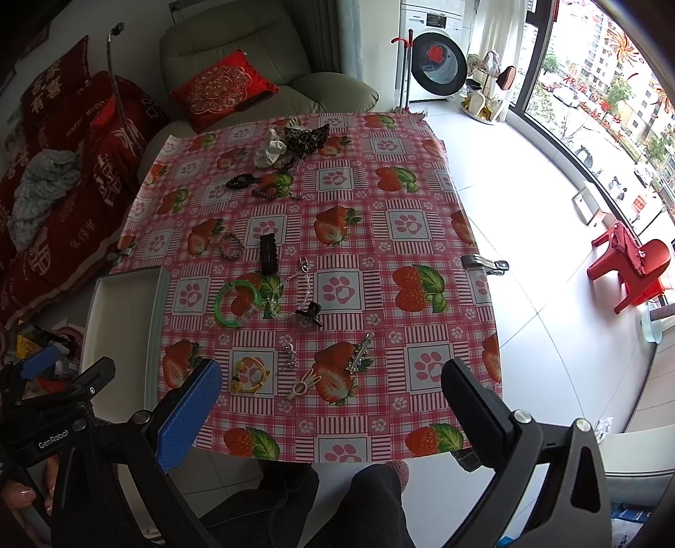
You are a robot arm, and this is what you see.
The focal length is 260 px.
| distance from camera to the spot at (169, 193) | 523 mm |
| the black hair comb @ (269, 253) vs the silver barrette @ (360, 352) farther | The black hair comb |
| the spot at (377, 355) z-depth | 347 mm |
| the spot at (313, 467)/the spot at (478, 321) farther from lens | The spot at (313, 467) |
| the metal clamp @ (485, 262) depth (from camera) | 399 mm |
